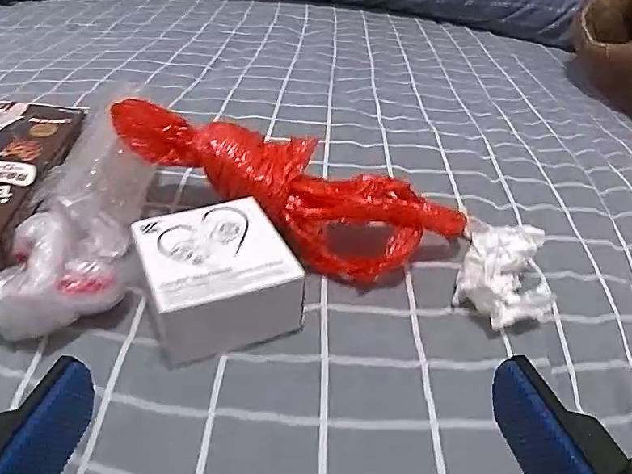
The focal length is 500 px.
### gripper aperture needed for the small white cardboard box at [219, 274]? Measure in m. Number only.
0.073

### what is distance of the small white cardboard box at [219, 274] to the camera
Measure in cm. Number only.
22.7

